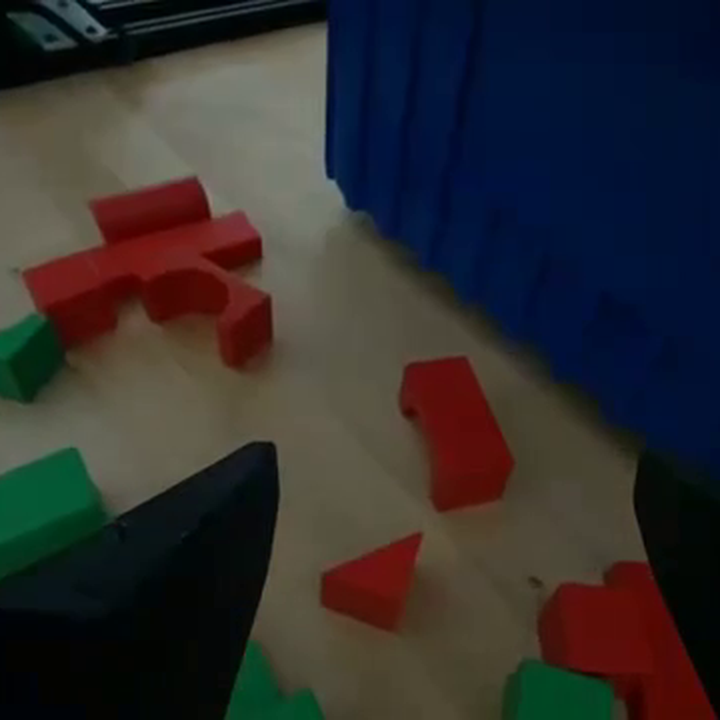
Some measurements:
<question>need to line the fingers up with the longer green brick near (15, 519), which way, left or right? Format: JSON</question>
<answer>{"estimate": "left"}</answer>
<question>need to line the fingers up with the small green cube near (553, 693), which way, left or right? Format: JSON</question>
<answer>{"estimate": "right"}</answer>
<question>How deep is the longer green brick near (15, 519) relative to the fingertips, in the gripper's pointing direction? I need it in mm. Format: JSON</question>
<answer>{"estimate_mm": 98}</answer>
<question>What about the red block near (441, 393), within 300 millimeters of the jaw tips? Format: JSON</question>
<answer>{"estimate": true}</answer>
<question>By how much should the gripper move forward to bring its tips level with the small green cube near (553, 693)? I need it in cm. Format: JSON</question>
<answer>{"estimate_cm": 6.3}</answer>
